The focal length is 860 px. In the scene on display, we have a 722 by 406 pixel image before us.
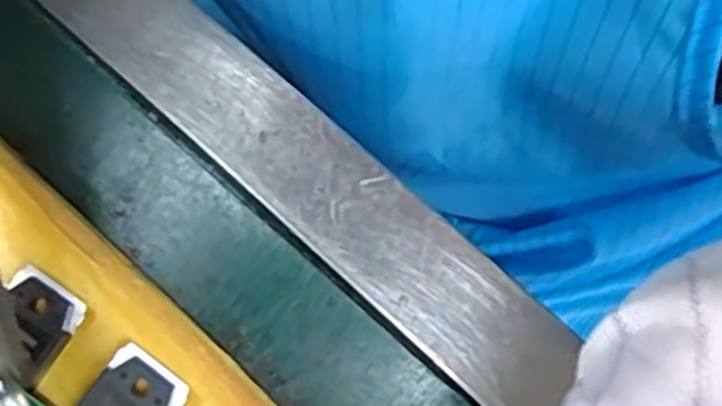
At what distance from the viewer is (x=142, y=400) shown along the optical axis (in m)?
0.153

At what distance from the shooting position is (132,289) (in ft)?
0.544

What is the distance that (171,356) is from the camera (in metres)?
0.164

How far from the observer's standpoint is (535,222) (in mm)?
357

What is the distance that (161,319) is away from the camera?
16.5 centimetres

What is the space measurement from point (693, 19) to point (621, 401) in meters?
0.095

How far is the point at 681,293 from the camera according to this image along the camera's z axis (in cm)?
12.6

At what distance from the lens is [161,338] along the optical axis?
0.164 metres

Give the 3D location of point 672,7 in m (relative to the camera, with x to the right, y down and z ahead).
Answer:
(0.062, -0.039, 0.183)

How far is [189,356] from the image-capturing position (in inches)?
6.51

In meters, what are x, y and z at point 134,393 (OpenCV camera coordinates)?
(-0.041, 0.035, 0.153)

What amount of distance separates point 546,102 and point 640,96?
0.090ft

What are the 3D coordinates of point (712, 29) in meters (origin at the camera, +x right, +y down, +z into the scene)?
(0.068, -0.034, 0.181)

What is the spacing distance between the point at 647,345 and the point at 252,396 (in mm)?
76

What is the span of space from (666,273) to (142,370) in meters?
0.090

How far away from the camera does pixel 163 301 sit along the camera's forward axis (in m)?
0.167
